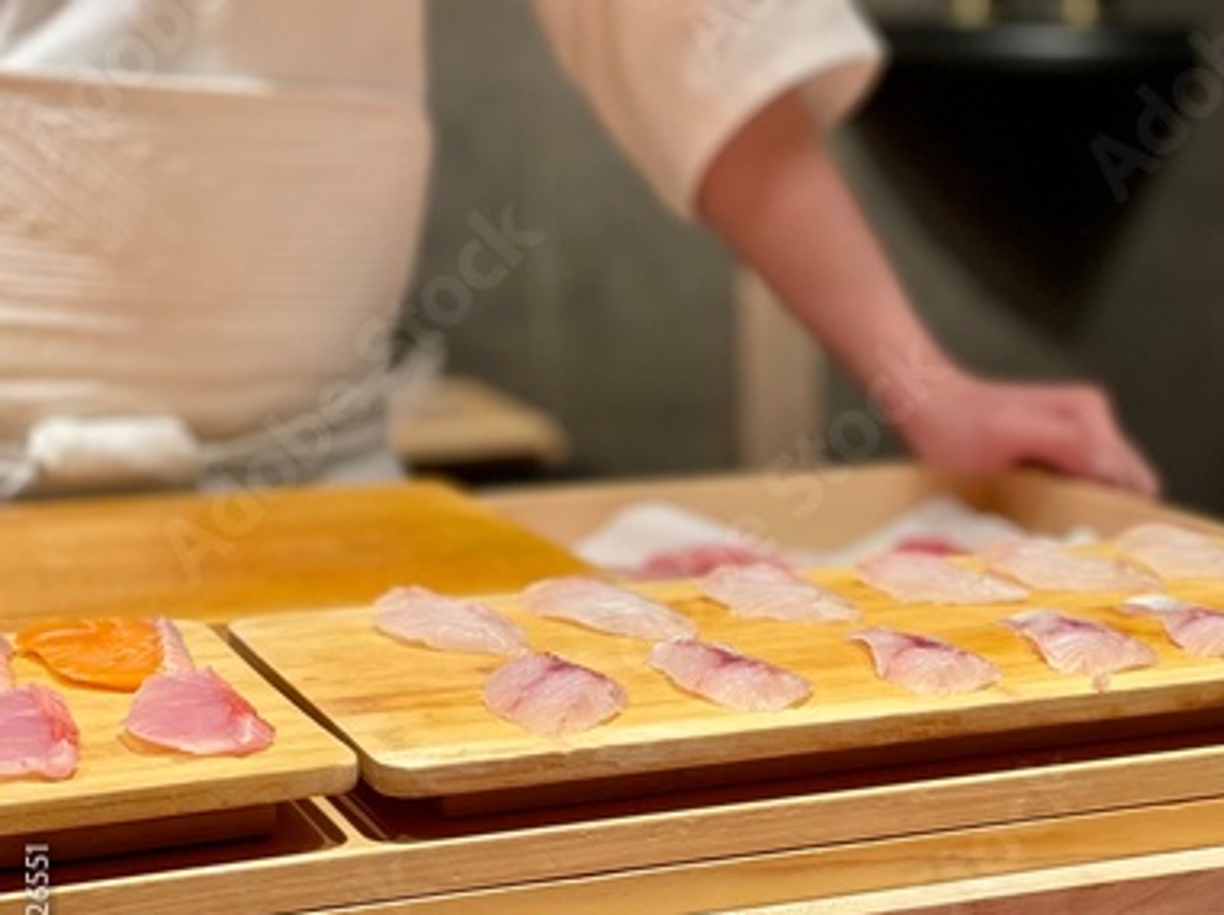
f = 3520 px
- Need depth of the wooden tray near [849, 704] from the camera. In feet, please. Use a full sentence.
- Measured from the camera, the wooden tray near [849, 704] is 4.2 ft away.
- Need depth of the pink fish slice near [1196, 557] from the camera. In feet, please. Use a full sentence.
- From the lens, the pink fish slice near [1196, 557] is about 5.0 ft away.
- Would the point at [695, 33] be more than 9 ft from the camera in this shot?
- no
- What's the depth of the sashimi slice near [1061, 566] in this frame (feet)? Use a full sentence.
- From the viewpoint of this photo, the sashimi slice near [1061, 566] is 4.9 ft away.
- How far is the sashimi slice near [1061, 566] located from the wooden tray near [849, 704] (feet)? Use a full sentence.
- The distance separating the sashimi slice near [1061, 566] and the wooden tray near [849, 704] is roughly 0.8 ft.
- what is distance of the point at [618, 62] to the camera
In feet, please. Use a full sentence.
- The point at [618, 62] is at a depth of 7.0 ft.
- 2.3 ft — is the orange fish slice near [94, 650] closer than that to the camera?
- no
